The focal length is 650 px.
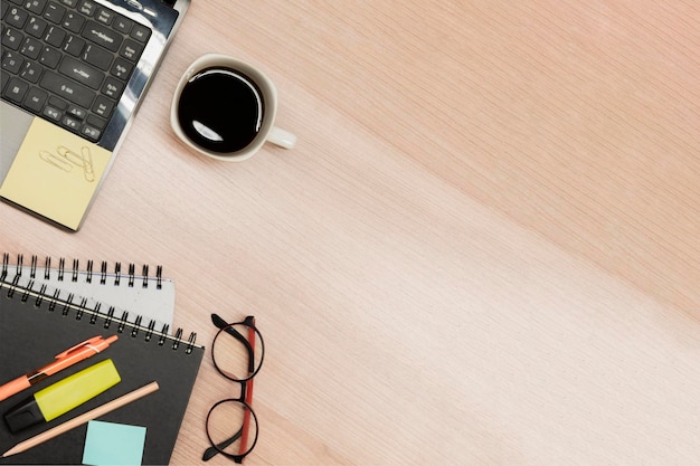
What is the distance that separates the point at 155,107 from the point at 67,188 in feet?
0.41

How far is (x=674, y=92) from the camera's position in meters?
0.77

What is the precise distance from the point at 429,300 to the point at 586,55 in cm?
34

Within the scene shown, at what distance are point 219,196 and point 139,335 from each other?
0.18 meters

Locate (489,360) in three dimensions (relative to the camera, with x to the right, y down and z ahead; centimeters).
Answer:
(16, 15, 77)

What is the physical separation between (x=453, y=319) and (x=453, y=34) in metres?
0.33

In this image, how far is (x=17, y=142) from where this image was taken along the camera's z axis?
68 cm

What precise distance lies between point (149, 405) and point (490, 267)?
0.41 m

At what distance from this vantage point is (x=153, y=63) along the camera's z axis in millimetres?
688

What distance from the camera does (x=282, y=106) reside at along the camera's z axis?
72cm

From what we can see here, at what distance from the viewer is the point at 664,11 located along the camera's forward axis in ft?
2.49

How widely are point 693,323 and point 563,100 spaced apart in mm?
312

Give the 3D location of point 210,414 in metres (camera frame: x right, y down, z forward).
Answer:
(-0.16, 0.21, 0.74)

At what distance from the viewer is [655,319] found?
777mm

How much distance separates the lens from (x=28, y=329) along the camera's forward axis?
692mm

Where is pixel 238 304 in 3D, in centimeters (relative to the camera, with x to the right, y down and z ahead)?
(-13, 8, 73)

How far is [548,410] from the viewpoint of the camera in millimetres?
779

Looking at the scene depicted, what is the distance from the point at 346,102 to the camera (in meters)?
0.73
